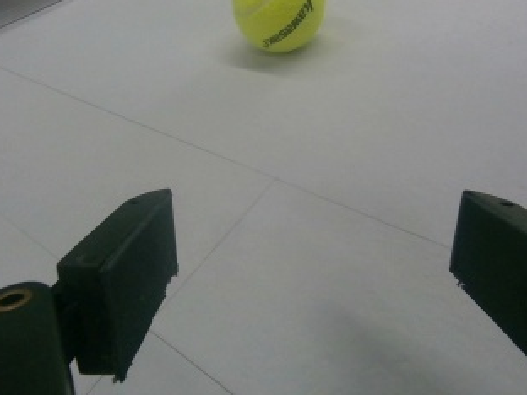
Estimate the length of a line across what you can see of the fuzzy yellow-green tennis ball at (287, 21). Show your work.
Physical size ≈ 5.9 cm
Endpoints: (237, 21), (321, 21)
Size in the image = 321 - 237 = 84 px
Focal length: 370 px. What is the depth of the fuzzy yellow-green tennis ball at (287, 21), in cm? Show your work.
Depth = focal length × physical size / size in the image = 370 × 5.9 / 84 = 26.0 cm
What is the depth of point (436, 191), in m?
0.18
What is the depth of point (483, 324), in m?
0.13
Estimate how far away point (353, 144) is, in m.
0.20
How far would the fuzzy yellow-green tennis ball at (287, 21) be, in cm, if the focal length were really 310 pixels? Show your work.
Depth = focal length × physical size / size in the image = 310 × 5.9 / 84 = 21.8 cm
